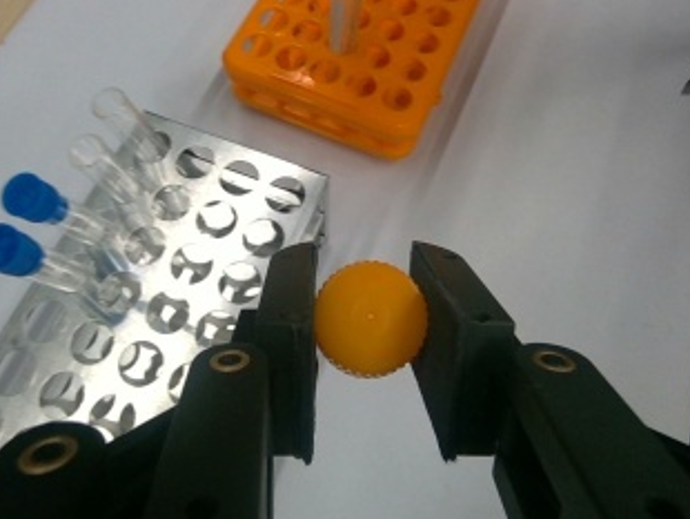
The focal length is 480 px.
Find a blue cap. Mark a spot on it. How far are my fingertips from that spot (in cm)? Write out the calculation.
Where the fingertips would meet: pixel (362, 279), depth ≈ 11.2 cm
Blue cap: pixel (34, 201), depth ≈ 17.0 cm
Ahead = object depth - fingertip depth = 17.0 - 11.2 = 5.8 cm
Right of the fingertips ≈ -11.1 cm
Down from the fingertips ≈ -2.4 cm
Distance = √(ahead² + right² + down²) = √(5.8² + (-11.1)² + (-2.4)²) = 12.8 cm
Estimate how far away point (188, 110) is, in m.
0.33
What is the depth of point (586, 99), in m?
0.33
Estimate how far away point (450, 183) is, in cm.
30.8
